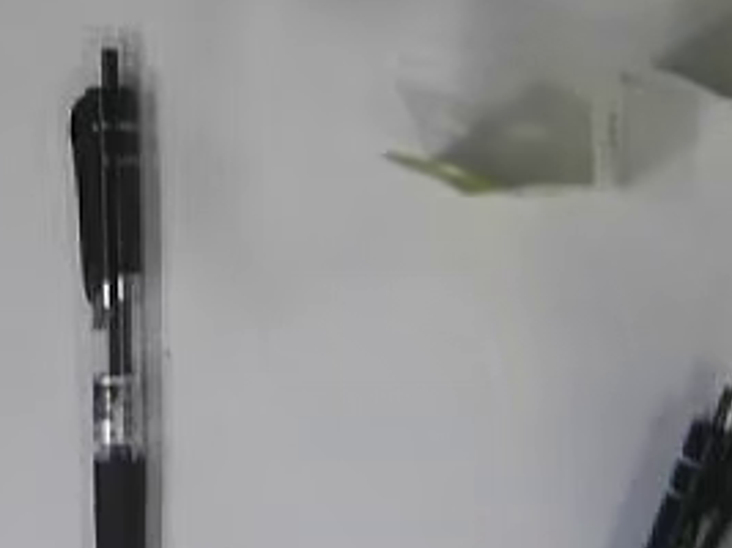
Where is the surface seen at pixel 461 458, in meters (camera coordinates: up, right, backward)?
(-0.042, 0.022, -0.303)

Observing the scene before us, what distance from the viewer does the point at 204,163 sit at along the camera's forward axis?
1.047 feet

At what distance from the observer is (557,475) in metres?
0.297

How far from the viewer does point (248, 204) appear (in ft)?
1.038

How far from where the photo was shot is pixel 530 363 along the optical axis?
0.297m

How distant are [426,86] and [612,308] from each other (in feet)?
0.212

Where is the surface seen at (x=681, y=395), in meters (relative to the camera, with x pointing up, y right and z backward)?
(-0.026, 0.068, -0.287)

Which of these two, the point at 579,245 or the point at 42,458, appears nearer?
the point at 579,245

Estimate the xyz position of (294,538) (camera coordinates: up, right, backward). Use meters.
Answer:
(-0.062, -0.017, -0.317)

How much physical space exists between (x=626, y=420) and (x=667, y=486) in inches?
0.66

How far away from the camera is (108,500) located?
0.320 metres

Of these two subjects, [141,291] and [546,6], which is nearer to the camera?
[546,6]

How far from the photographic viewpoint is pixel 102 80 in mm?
319

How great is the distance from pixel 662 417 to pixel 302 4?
4.84 inches

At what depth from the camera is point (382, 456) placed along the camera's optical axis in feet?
1.014

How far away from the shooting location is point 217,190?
318mm

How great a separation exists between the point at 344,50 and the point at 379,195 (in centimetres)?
3.4

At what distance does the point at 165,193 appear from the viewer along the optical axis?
0.322 m

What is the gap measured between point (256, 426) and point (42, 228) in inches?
2.79

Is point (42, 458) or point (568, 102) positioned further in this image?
point (42, 458)

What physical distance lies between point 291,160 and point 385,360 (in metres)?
0.051
